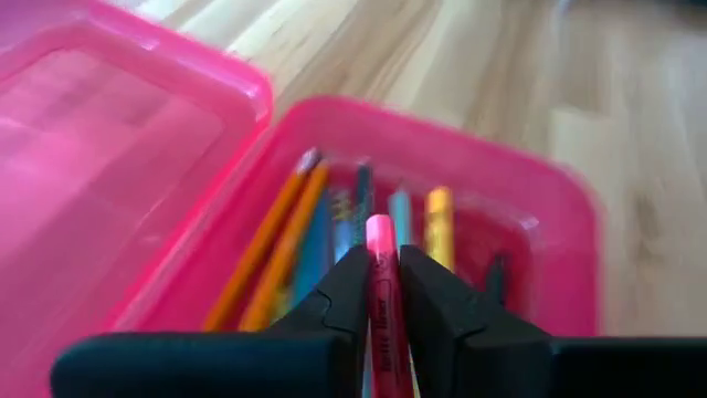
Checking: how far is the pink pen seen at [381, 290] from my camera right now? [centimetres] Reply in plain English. The camera sees the pink pen seen at [381, 290] at a depth of 9 cm.
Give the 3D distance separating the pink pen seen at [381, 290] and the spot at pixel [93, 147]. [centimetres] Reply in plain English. Taking depth into account, the pink pen seen at [381, 290] and the spot at pixel [93, 147] are 19 cm apart.
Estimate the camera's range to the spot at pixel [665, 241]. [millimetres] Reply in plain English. The range from the camera to the spot at pixel [665, 241] is 186 mm.
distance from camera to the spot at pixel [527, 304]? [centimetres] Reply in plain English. Measured from the camera, the spot at pixel [527, 304] is 16 cm away.
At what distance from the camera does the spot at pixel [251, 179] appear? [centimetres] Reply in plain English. In camera coordinates, the spot at pixel [251, 179] has a depth of 18 cm.
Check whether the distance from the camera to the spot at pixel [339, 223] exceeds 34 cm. No
